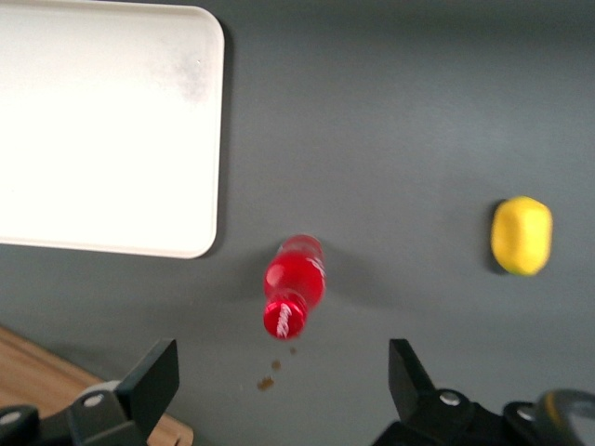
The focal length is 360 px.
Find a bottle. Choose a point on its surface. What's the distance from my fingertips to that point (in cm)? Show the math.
Where the fingertips would meet: pixel (279, 346), depth ≈ 15.5 cm
Bottle: pixel (294, 276), depth ≈ 27.1 cm
Forward = object depth - fingertip depth = 27.1 - 15.5 = 11.6 cm
Right of the fingertips ≈ 0.4 cm
Down from the fingertips ≈ -1.3 cm
Total distance = sqrt(forward^2 + right^2 + down^2) = sqrt(11.6^2 + 0.4^2 + (-1.3)^2) = 11.7 cm
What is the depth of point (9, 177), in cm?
40.8
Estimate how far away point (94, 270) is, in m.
0.419
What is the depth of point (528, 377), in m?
0.418
